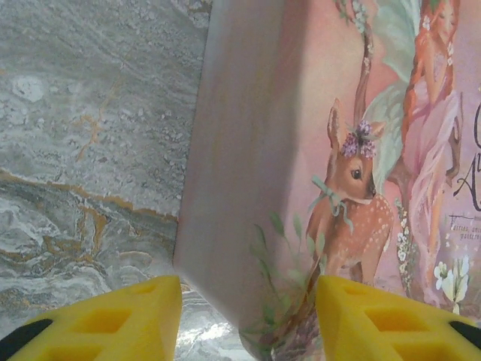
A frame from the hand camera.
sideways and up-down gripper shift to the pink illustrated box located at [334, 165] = 28 mm to the right and 35 mm up.
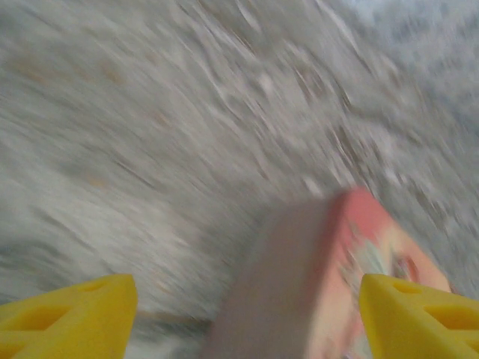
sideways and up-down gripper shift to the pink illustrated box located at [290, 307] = 23 mm to the right and 56 mm down.
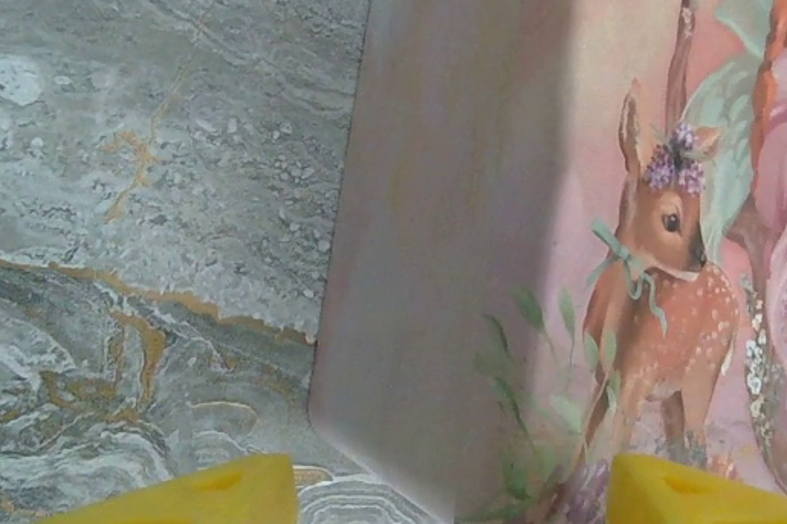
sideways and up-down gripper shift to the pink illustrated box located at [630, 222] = 30 mm to the right and 34 mm up.
